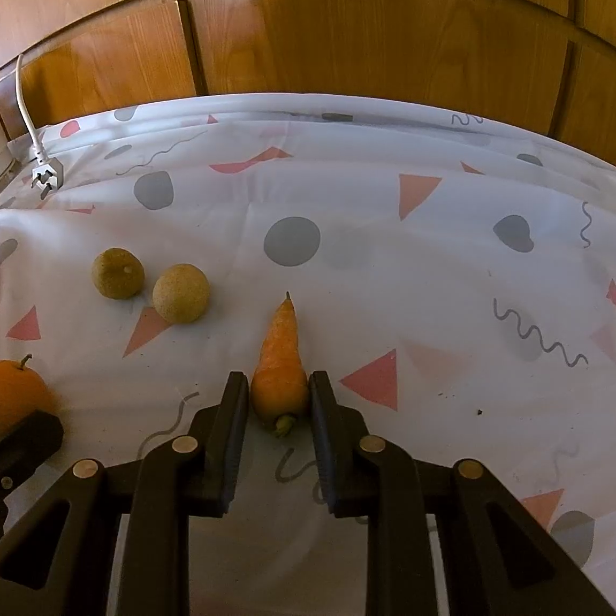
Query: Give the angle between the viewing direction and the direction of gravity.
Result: Approximately 35 deg
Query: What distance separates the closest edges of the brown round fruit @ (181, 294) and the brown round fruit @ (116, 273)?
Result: Approximately 17 mm
